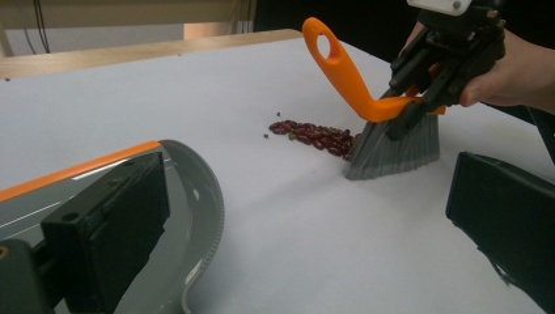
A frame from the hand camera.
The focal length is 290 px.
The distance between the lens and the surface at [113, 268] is 63 millimeters.
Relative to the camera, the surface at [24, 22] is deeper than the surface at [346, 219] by 884 millimeters.
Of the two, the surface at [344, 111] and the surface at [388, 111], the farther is the surface at [344, 111].
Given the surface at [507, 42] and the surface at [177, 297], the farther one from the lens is the surface at [507, 42].
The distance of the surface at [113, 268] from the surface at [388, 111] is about 253 millimeters.
